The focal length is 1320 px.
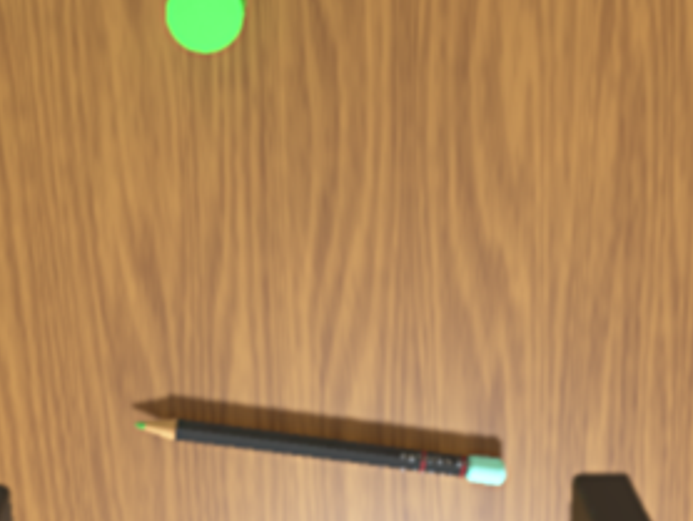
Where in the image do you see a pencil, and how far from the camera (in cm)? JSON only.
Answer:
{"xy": [330, 449], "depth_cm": 41.0}

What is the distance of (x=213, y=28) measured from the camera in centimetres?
33.9

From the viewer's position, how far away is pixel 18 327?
40.0cm

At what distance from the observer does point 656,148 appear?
15.46 inches

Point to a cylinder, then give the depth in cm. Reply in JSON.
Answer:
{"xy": [208, 6], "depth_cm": 33.7}

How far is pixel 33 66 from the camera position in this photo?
0.376m

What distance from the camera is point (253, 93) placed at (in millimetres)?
382
